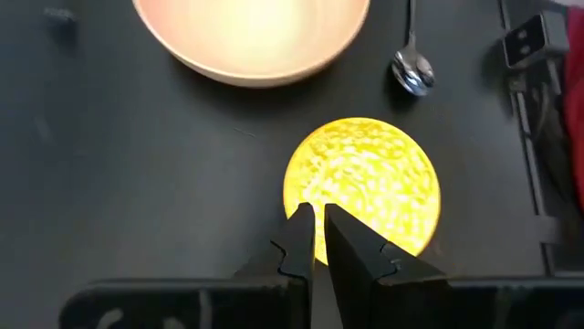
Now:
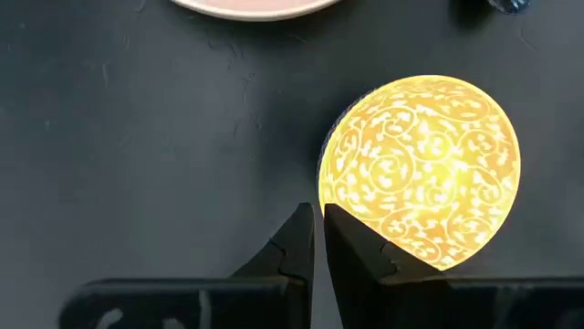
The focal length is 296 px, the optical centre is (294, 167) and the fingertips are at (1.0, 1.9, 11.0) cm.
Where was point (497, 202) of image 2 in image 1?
[428, 216]
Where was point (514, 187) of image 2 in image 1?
[437, 202]
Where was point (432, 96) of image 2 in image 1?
[371, 140]
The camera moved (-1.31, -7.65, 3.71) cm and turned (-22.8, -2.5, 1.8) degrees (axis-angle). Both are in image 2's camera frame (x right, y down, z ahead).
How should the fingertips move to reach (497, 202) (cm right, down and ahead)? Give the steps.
Match in image 1: (428, 216)
Lens distortion: small
Without the rotation = (428, 216) rotated by (22.8, 2.5, -1.8) degrees = (446, 92)
Disparity in y = 92 - 202 = -110 px
Pixels from centre = 92 - 167 = -75 px
Depth = (focal length · move down - pixels from centre · move ahead) / disparity = (296 · (-7.65) - (-75) · 3.71) / (-110) = (-2264.4 - (-278.25)) / (-110) = -1986.15 / (-110) = 18.1 cm
Right of the camera ≈ 12.6 cm
Down from the camera ≈ 2.2 cm
From the fingertips = (right, down, depth) - fingertips = (12.6, 2.2, 18.1) - (1.0, 1.9, 11.0) = (11.6, 0.3, 7.1) cm
Between the fingers? no
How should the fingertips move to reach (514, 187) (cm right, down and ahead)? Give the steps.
Match in image 1: (437, 202)
Lens distortion: small
Without the rotation = (437, 202) rotated by (22.8, 2.5, -1.8) degrees = (458, 76)
Disparity in y = 76 - 187 = -111 px
Pixels from centre = 76 - 167 = -91 px
Depth = (focal length · move down - pixels from centre · move ahead) / disparity = (296 · (-7.65) - (-91) · 3.71) / (-111) = (-2264.4 - (-337.61)) / (-111) = -1926.79 / (-111) = 17.4 cm
Right of the camera = (x - centre x) · depth / focal length = (514 - 294) · 17.4 / 296 = 12.9 cm
Down from the camera = (y - centre y) · depth / focal length = (187 - 167) · 17.4 / 296 = 1.2 cm
From the fingertips = (right, down, depth) - fingertips = (12.9, 1.2, 17.4) - (1.0, 1.9, 11.0) = (11.9, -0.7, 6.4) cm
Between the fingers? no
